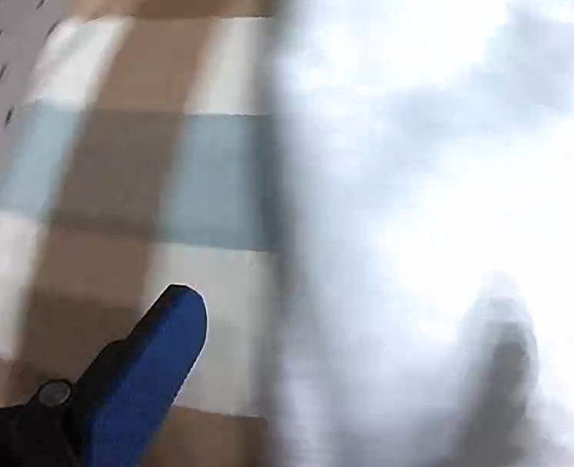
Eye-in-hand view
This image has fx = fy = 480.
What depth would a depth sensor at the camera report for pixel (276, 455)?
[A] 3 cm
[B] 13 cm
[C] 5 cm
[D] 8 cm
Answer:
[B] 13 cm
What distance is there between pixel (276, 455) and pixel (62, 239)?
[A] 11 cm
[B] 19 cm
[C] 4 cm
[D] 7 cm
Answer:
[A] 11 cm
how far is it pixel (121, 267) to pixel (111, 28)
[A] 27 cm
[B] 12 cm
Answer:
[B] 12 cm
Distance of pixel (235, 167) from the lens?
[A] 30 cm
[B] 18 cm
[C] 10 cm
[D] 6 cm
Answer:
[B] 18 cm
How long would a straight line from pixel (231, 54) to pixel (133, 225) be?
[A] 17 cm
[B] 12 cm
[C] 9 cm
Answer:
[C] 9 cm
